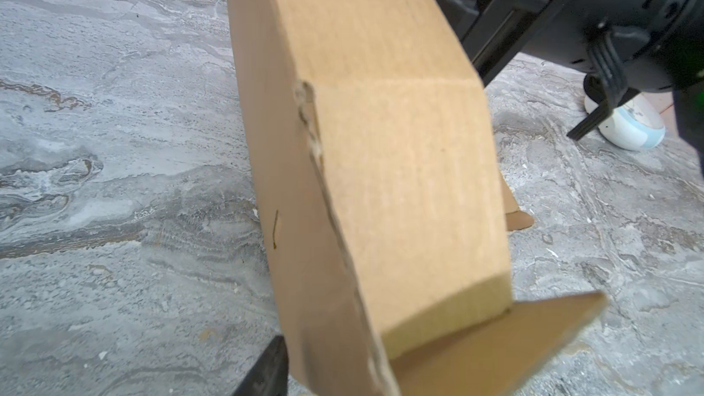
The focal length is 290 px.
gripper-frame in-plane gripper move to the paper box at <379, 139>: right by 0.5cm, then up by 6.8cm
